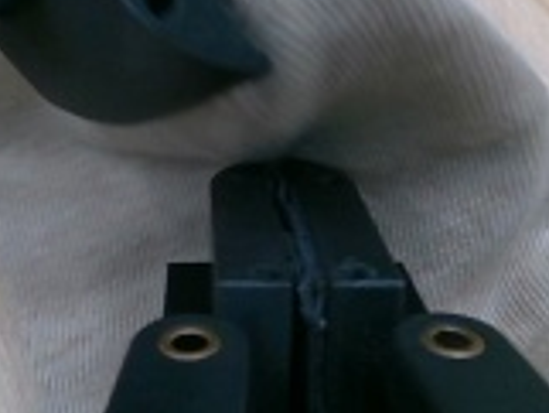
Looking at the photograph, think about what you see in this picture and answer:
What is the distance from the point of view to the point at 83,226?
104mm

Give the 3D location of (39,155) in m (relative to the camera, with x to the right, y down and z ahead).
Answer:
(-0.037, -0.008, 0.114)

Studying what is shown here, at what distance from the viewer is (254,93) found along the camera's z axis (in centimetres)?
8.4

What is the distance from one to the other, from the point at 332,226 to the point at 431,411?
2.7 cm

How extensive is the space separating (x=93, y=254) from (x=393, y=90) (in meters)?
0.047

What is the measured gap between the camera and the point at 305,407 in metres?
0.074

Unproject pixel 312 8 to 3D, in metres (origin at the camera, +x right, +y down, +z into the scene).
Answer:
(0.004, -0.020, 0.074)

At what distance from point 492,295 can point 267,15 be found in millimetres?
50

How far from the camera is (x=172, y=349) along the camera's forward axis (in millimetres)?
62

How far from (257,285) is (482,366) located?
21 millimetres

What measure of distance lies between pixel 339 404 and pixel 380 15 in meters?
0.038

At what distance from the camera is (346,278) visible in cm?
6.8

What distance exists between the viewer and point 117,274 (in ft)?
0.337

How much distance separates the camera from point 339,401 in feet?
0.231

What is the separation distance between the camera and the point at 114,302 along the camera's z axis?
0.102 metres

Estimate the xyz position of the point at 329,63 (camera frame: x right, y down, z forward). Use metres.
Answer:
(0.006, -0.015, 0.079)

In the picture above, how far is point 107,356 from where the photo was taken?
0.100m

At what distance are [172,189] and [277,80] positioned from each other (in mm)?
28
